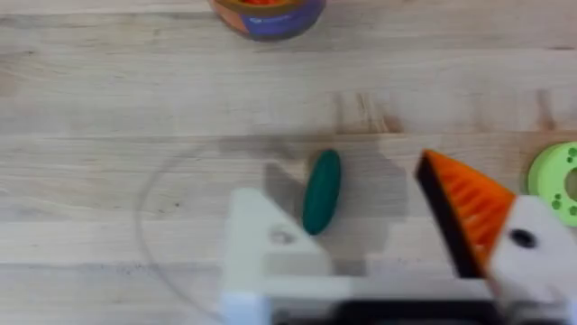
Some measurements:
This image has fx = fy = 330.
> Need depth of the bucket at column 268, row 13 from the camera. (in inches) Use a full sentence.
The distance from the camera to the bucket at column 268, row 13 is 12.7 in.
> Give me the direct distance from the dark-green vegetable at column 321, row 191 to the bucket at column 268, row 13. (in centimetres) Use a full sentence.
distance from the dark-green vegetable at column 321, row 191 to the bucket at column 268, row 13 is roughly 18.5 cm
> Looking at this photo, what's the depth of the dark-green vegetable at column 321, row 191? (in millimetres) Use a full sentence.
Seen from the camera, the dark-green vegetable at column 321, row 191 lies at a depth of 340 mm.
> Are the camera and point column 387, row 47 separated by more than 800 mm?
No.
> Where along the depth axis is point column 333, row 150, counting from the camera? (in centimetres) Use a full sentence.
Measured from the camera, point column 333, row 150 is 36.1 cm away.
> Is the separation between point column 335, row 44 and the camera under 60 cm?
Yes.
